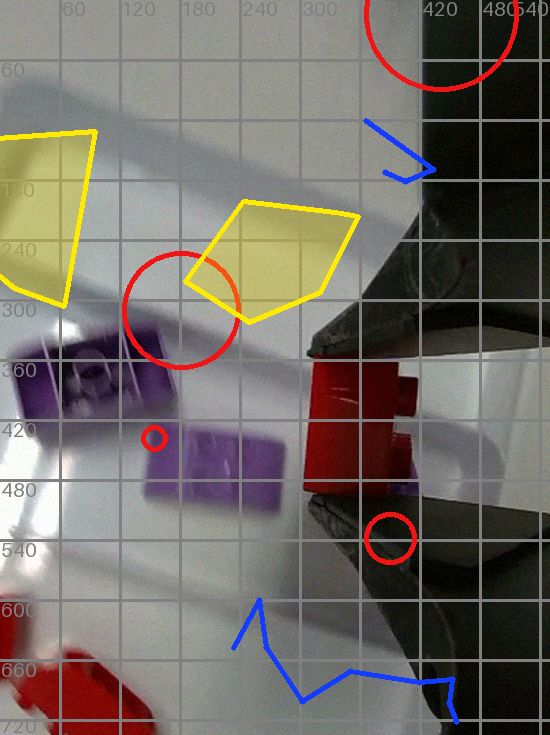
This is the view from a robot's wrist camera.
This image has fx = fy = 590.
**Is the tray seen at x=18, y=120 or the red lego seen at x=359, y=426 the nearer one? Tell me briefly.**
It looks like the red lego is nearer.

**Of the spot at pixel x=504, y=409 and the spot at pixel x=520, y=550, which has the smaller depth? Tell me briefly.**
That's the spot at pixel x=520, y=550.

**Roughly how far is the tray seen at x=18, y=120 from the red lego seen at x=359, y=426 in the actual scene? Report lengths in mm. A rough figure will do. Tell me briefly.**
Just about 236 millimetres.

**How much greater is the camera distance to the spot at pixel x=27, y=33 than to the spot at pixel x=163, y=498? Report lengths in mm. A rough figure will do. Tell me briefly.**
Around 57 millimetres deeper.

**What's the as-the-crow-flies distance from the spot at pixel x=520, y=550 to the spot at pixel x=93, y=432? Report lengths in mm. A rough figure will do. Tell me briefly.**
It's about 210 millimetres.

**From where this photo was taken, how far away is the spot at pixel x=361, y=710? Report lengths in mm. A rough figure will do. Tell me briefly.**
Roughly 255 millimetres.

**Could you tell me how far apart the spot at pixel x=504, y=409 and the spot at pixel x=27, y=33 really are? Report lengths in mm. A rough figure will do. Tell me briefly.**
Approximately 312 millimetres.

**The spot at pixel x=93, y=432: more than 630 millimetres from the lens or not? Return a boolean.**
False

